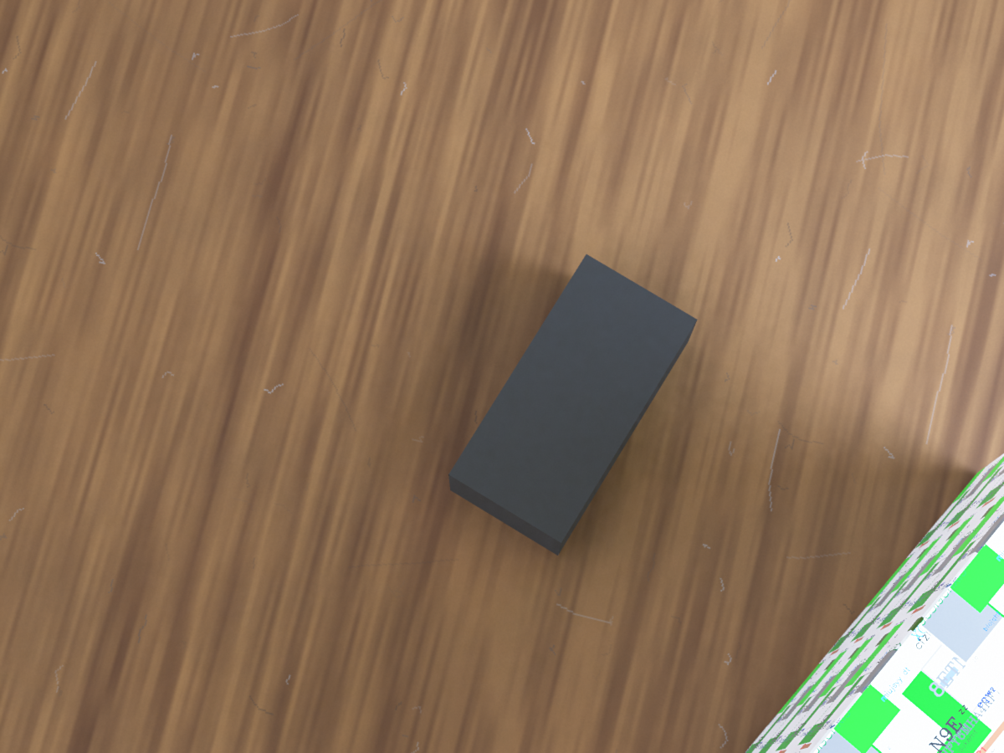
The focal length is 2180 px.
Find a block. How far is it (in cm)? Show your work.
Location: (571, 404)
Endpoints: (500, 519), (641, 287)
Apparent size = √((641 - 500)² + (519 - 287)²) = 271 px
Physical size ≈ 10.3 cm
Distance from the camera = focal length · physical size / apparent size = 2180 · 10.3 / 271 = 82.9 cm
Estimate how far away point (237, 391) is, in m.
0.854
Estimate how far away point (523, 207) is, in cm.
87.0
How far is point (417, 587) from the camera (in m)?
0.839
